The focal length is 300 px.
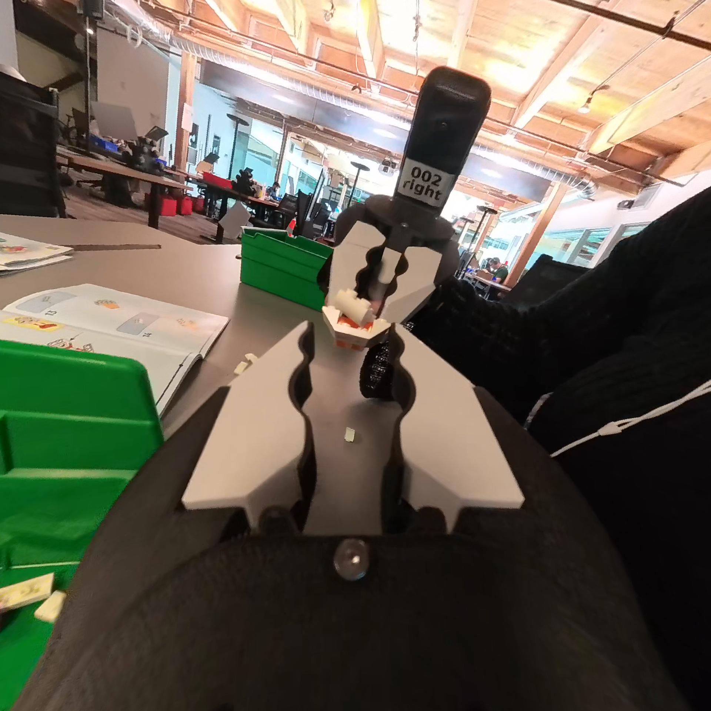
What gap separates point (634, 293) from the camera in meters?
0.28

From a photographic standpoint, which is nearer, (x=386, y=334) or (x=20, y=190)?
(x=386, y=334)

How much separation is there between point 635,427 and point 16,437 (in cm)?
30.5

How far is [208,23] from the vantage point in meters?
4.86

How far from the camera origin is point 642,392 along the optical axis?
0.20 metres

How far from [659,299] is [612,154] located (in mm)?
6841

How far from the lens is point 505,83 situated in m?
4.46

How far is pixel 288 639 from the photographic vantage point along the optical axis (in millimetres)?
42

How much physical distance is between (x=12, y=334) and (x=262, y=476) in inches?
11.46

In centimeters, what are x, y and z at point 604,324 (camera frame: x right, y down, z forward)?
(25.4, -3.2, 30.5)

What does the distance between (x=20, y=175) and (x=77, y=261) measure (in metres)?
1.88

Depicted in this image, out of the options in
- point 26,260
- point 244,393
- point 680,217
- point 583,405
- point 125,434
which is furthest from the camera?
point 26,260

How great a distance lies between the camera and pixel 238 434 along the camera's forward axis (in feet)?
0.25

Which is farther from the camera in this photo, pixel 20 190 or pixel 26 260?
pixel 20 190

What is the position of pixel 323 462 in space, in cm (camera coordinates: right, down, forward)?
(-2.6, 8.6, 23.9)

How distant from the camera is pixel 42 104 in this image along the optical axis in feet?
4.72

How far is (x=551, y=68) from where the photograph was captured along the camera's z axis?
3.71 m

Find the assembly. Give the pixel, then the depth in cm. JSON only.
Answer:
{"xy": [352, 313], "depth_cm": 13.2}
